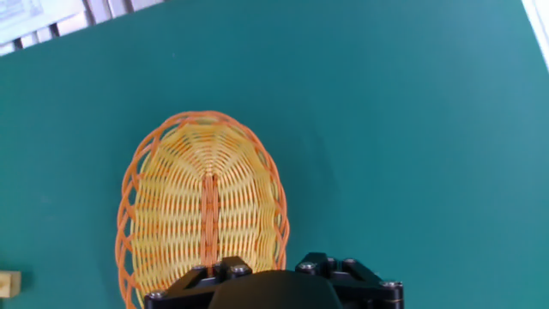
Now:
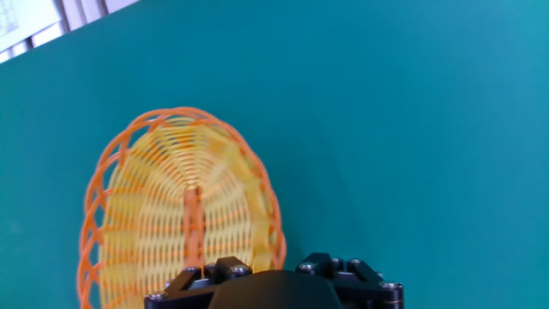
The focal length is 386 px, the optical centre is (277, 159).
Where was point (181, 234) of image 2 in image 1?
[199, 211]
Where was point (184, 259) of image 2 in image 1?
[201, 232]
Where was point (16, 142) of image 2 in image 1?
[44, 122]
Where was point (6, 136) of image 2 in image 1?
[34, 117]
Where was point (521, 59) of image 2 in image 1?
[479, 87]
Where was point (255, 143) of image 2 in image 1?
[262, 139]
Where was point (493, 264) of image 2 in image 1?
[440, 245]
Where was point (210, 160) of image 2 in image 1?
[226, 153]
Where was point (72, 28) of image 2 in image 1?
[97, 21]
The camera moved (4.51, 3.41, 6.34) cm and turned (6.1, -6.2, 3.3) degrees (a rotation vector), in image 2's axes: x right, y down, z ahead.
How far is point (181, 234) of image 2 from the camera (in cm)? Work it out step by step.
In image 1: (199, 211)
Lens distortion: small
With the camera's turn undone = (199, 211) rotated by (-6.1, 6.2, -3.3) degrees = (245, 256)
Shift in x = 245 - 181 = 64 px
Pixels from centre = 245 - 277 = -32 px
Depth = (focal length · move right - pixels from centre · move ahead) / shift = (386 · 4.51 - (-32) · 6.34) / 64 = (1740.86 - (-202.88)) / 64 = 1943.74 / 64 = 30.4 cm
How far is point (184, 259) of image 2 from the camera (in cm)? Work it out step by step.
In image 1: (201, 232)
Lens distortion: small
With the camera's turn undone = (201, 232) rotated by (-6.1, 6.2, -3.3) degrees = (248, 277)
Shift in x = 248 - 184 = 64 px
Pixels from centre = 248 - 277 = -29 px
Depth = (focal length · move right - pixels from centre · move ahead) / shift = (386 · 4.51 - (-29) · 6.34) / 64 = (1740.86 - (-183.86)) / 64 = 1924.72 / 64 = 30.1 cm
